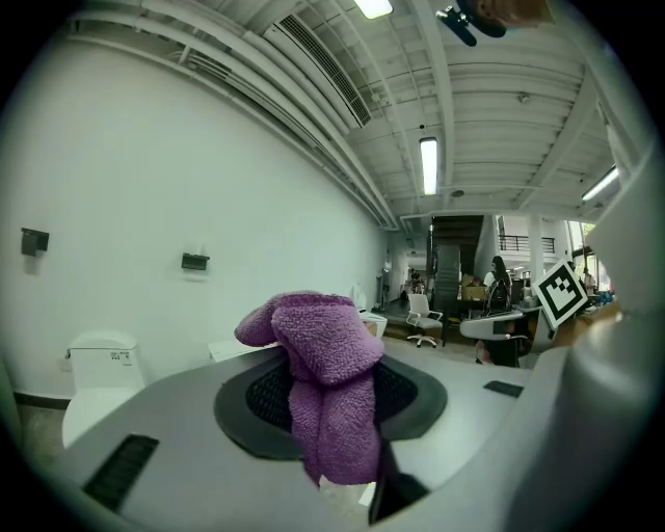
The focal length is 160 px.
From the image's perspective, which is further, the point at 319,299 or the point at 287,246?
the point at 287,246

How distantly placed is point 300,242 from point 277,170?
0.78 metres

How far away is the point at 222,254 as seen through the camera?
1013 mm

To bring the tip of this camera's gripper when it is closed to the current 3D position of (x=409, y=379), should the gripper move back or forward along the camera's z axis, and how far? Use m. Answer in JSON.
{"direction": "back", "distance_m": 0.057}

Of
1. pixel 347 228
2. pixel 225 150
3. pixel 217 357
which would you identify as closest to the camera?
pixel 217 357

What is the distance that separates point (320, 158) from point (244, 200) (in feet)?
3.98

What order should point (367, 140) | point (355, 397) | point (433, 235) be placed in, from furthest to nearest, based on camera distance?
point (433, 235) → point (367, 140) → point (355, 397)

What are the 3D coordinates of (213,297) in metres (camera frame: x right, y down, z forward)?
(-0.835, 0.215, 0.958)

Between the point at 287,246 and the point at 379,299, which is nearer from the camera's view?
the point at 287,246

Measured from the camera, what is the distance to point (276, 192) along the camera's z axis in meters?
1.39

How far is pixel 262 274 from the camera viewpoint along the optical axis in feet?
4.25

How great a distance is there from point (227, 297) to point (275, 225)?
0.76 m

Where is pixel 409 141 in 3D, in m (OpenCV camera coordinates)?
(1.022, -1.625, 1.571)

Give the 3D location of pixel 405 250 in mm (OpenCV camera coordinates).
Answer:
(2263, -505, 4440)

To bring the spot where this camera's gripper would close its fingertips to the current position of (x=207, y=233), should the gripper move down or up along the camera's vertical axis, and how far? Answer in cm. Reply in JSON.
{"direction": "up", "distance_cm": 29.2}

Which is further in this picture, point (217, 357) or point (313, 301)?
point (217, 357)

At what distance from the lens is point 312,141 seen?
5.036 feet

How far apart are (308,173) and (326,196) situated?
426 mm

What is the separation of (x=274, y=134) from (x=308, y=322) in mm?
1946

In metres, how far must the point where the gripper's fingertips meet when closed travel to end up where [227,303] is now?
1.24

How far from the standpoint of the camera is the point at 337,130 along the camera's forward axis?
1330mm

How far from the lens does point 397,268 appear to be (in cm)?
451.5

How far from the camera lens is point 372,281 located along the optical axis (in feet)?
11.69

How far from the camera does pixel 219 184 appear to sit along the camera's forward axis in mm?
944

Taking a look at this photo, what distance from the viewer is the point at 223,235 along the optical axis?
101.4 cm

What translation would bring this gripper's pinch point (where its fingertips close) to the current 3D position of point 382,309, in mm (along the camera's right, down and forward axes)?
(1284, 975, 3589)

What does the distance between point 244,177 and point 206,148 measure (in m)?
0.39
